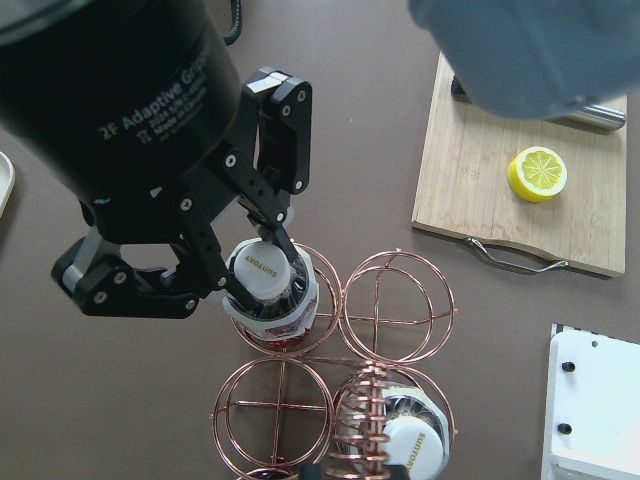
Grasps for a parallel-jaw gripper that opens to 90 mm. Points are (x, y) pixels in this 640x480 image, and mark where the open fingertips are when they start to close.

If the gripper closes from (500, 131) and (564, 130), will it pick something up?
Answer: No

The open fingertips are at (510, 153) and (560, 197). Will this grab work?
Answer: Yes

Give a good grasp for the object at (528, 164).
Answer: [[508, 151], [557, 204]]

